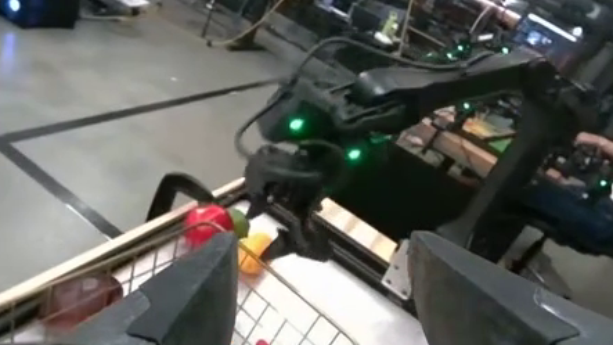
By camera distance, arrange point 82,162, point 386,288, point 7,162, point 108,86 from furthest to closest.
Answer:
point 108,86
point 82,162
point 7,162
point 386,288

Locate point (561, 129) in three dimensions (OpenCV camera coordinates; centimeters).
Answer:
(32.0, -5.4, 58.0)

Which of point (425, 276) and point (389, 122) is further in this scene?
point (389, 122)

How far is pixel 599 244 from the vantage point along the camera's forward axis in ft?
7.723

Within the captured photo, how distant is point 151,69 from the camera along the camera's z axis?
3444 mm

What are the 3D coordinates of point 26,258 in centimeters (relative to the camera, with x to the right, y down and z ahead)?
(-97.5, 29.9, 150.0)

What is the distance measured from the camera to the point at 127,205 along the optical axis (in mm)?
1987

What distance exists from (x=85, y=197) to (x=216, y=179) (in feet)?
2.585

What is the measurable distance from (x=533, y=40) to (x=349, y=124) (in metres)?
3.376

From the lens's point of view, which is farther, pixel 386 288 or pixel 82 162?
pixel 82 162

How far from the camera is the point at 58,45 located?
307.5 centimetres

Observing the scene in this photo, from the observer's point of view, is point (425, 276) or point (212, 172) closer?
point (425, 276)

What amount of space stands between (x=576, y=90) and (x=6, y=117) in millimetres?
2394

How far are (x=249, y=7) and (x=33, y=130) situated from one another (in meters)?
3.426

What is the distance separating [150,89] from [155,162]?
3.196 ft

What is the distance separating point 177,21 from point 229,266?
521.9cm

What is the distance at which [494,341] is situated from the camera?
0.072 m

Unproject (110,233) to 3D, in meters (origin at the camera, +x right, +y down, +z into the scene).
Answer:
(-0.804, 0.249, 1.783)

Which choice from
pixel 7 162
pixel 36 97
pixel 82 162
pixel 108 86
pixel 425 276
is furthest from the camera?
pixel 108 86

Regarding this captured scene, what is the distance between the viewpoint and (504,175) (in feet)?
2.082

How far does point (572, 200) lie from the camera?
2.186 meters

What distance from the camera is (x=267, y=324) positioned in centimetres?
58.1

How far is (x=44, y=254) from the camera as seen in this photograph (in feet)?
5.097
